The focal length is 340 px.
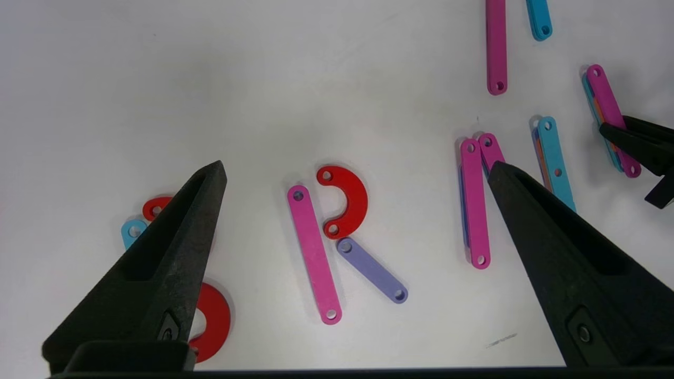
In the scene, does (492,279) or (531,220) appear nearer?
(531,220)

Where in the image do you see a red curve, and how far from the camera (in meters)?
(357, 201), 0.320 meters

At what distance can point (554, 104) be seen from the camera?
0.364 metres

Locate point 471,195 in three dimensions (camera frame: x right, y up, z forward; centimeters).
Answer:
(13.6, -0.9, 33.6)

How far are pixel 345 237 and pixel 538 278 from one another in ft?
0.761

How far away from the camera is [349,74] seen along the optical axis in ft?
1.070

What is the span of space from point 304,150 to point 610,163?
34.1 cm

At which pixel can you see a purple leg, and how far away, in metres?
(373, 270), 0.324 metres

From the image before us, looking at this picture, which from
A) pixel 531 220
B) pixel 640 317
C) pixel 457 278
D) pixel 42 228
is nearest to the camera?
pixel 640 317

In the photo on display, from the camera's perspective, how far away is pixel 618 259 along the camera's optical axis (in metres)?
0.079

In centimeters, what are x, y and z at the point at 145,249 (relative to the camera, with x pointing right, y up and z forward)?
(-4.6, -1.5, 8.3)

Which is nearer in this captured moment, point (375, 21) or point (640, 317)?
point (640, 317)

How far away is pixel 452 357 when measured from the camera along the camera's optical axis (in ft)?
1.123

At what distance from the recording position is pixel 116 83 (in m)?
0.292

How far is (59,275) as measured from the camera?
0.282 meters

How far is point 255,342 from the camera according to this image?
12.15 inches

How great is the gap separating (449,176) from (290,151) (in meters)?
0.161

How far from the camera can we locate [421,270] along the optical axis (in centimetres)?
33.7

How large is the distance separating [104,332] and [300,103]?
0.275 m

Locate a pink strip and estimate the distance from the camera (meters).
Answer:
(315,254), 0.307 meters
